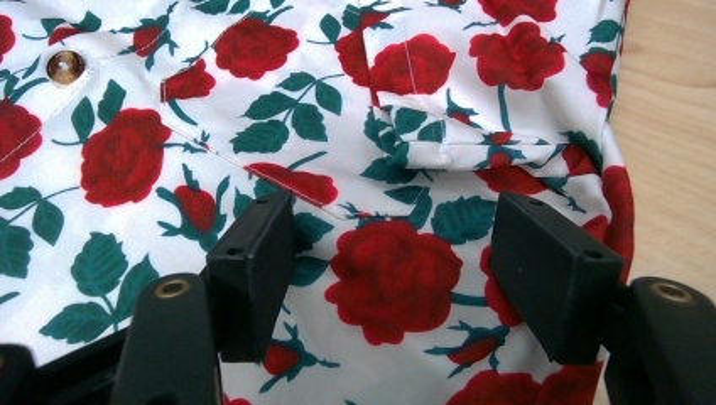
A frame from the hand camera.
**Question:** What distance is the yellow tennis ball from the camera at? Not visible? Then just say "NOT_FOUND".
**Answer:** NOT_FOUND

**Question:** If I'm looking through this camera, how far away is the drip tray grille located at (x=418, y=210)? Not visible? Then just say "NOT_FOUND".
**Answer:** NOT_FOUND

**Question:** Locate the cloth and estimate the distance from the camera (inches). Not visible? Then just say "NOT_FOUND".
**Answer:** (x=254, y=108), 4.9 in

**Question:** From where the camera is, is the surface at (x=73, y=24) the more distant one compared to the surface at (x=81, y=110)?
**Answer:** Yes

